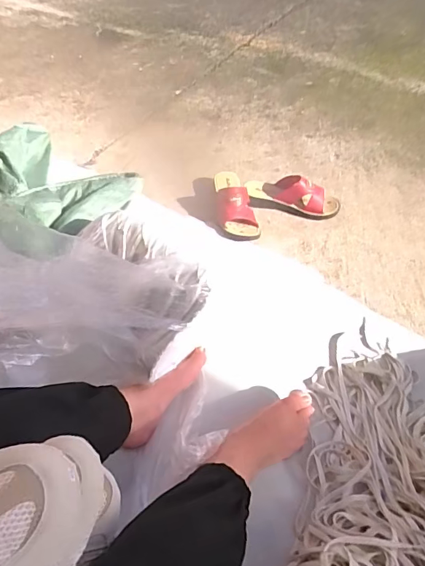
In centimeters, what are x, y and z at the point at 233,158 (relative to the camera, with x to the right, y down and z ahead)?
(5.8, -34.9, 119.3)

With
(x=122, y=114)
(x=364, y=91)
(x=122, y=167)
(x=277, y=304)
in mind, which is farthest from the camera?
(x=364, y=91)

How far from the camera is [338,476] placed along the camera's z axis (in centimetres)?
62.8

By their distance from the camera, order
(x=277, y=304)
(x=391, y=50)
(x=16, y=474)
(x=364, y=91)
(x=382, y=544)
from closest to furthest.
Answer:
(x=16, y=474) → (x=382, y=544) → (x=277, y=304) → (x=364, y=91) → (x=391, y=50)

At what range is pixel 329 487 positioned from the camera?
2.052ft

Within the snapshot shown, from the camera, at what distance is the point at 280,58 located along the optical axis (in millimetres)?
1711

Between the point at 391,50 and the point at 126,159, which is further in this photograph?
the point at 391,50

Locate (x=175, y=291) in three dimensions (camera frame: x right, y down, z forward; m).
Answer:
(-0.057, 0.013, 0.659)

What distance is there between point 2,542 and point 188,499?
0.764 ft

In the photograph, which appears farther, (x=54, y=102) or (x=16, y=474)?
(x=54, y=102)

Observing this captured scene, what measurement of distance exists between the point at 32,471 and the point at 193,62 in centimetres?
164.6

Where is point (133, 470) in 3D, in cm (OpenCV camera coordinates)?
(-11.7, 27.9, 63.4)

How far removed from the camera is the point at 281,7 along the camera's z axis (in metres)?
2.118

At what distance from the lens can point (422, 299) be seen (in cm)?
88.7

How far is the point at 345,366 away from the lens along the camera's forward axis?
2.541 feet

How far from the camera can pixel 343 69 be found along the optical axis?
163.6cm

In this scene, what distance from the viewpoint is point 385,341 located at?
82.6cm

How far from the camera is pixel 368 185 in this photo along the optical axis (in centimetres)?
115.6

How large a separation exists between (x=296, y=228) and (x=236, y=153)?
334mm

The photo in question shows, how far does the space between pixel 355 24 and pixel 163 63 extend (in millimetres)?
1054

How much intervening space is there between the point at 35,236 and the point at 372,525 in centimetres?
69.2

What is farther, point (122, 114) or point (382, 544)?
point (122, 114)

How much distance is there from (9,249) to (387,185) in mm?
958
